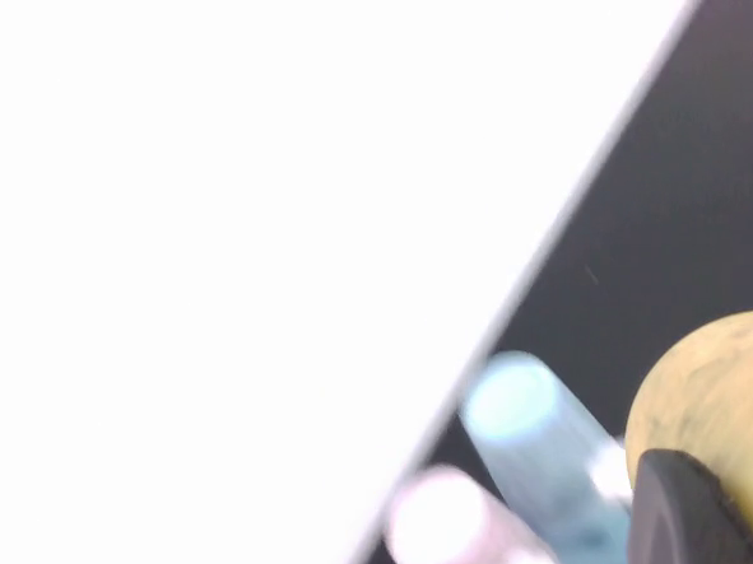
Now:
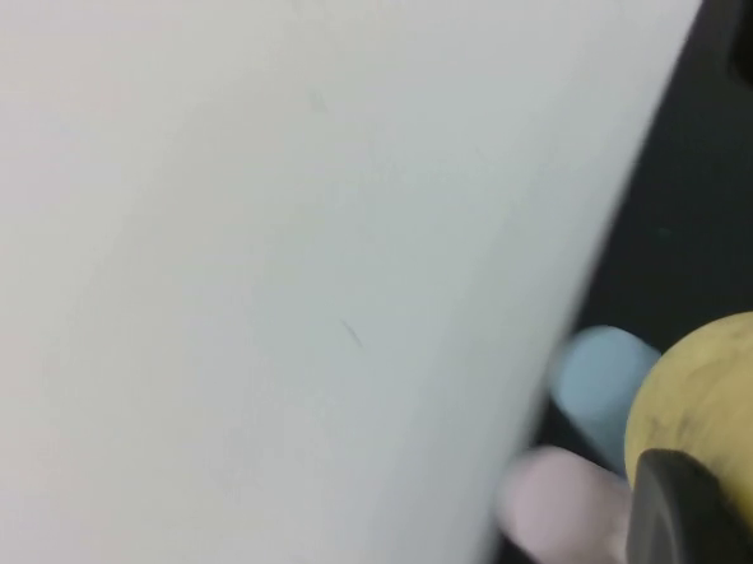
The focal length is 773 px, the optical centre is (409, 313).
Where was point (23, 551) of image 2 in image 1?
out of view
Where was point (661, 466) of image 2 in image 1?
on the gripper
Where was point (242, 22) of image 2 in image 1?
out of view
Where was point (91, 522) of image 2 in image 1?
out of view
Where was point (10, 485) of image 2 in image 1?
out of view
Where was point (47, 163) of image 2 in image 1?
out of view
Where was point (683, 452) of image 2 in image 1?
on the gripper
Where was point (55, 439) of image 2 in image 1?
out of view
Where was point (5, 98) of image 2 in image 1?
out of view
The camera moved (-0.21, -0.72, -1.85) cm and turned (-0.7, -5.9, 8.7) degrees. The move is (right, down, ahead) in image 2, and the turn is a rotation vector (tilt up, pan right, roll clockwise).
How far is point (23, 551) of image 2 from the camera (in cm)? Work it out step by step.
Same point in image 1: out of view, so can't triangulate
Depth by eye ≈ 44.6 cm
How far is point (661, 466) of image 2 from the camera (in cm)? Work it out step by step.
Same point in image 1: it moves with the camera, so can't triangulate
Depth by eye ≈ 10.9 cm
